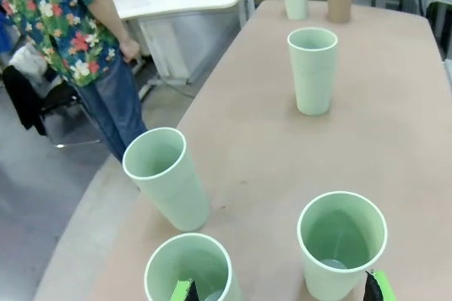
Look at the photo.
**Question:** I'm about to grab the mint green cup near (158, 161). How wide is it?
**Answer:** Approximately 75 millimeters

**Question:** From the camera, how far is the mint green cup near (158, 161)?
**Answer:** Approximately 434 millimeters

